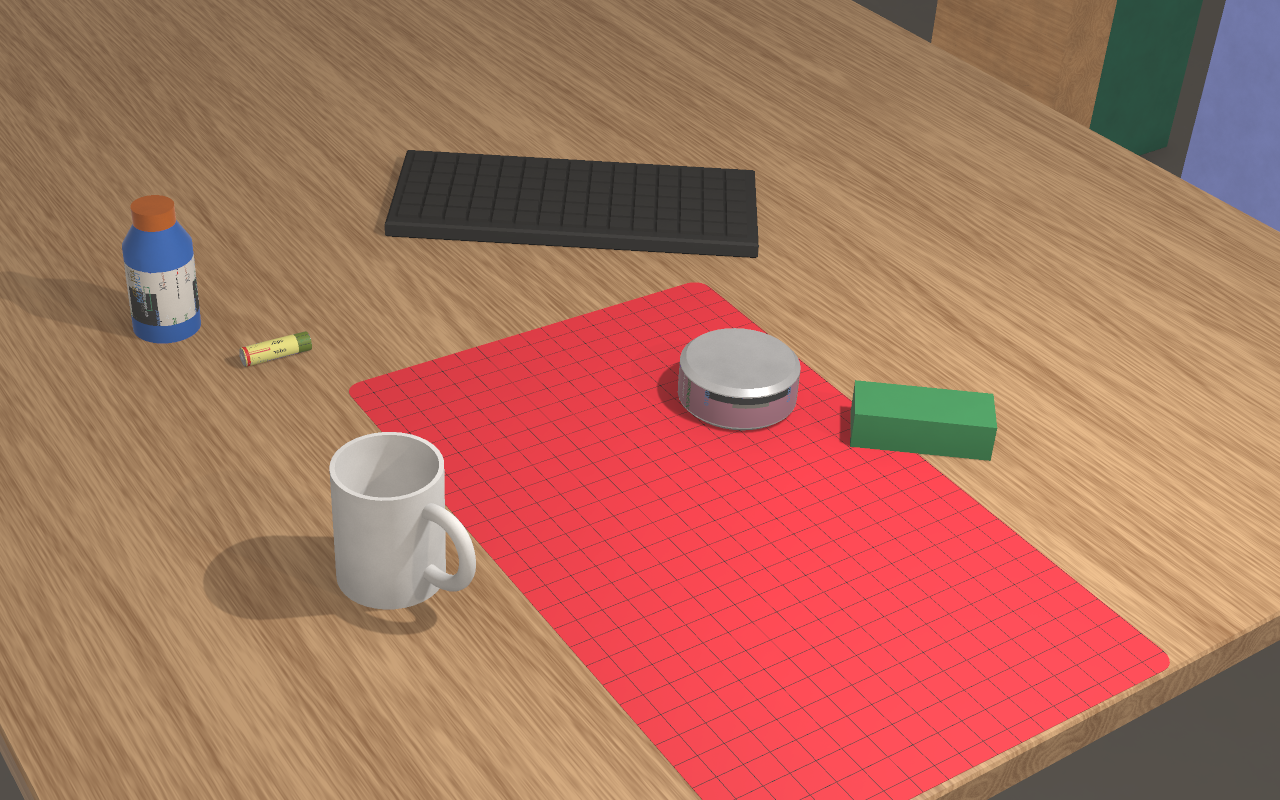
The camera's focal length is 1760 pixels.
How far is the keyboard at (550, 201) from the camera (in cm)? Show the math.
True size ~ 30.0 cm
Edges: (394, 192), (756, 214)
Size in the image = sqrt((756 - 394)**2 + (214 - 192)**2) = 363 px
Depth = focal length * true size / size in the image = 1760 * 30.0 / 363 = 145.5 cm
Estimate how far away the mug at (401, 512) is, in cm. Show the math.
True size ~ 10.5 cm
Edges: (396, 432), (408, 606)
Size in the image = sqrt((408 - 396)**2 + (606 - 432)**2) = 174 px
Depth = focal length * true size / size in the image = 1760 * 10.5 / 174 = 106.2 cm
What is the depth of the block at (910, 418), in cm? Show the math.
True size ~ 9.9 cm
Edges: (850, 413), (996, 427)
Size in the image = sqrt((996 - 850)**2 + (427 - 413)**2) = 147 px
Depth = focal length * true size / size in the image = 1760 * 9.9 / 147 = 118.5 cm
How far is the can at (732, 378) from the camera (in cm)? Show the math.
True size ~ 8.3 cm
Edges: (679, 372), (798, 386)
Size in the image = sqrt((798 - 679)**2 + (386 - 372)**2) = 120 px
Depth = focal length * true size / size in the image = 1760 * 8.3 / 120 = 121.7 cm
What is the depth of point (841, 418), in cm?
124.0
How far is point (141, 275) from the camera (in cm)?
124.3
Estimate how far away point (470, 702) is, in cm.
99.4
